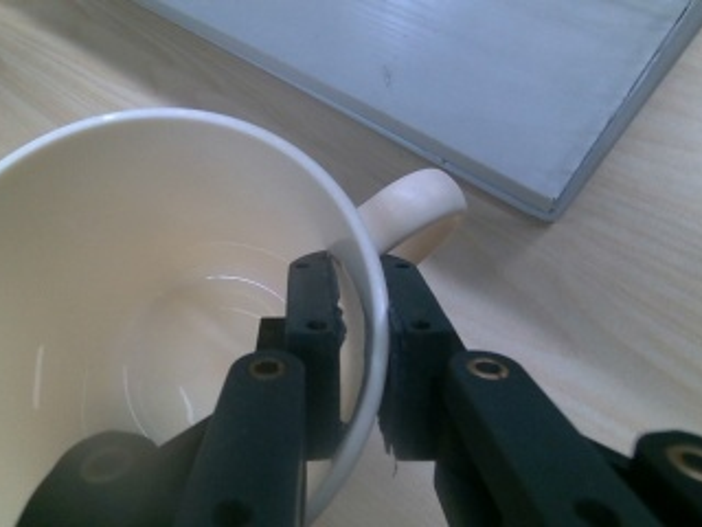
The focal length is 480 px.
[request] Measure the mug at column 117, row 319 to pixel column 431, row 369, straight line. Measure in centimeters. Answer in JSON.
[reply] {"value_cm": 13.5}
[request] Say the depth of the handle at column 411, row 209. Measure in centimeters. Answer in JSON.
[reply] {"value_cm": 13.1}
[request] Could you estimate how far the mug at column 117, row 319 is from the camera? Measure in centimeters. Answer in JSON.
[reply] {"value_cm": 17.0}
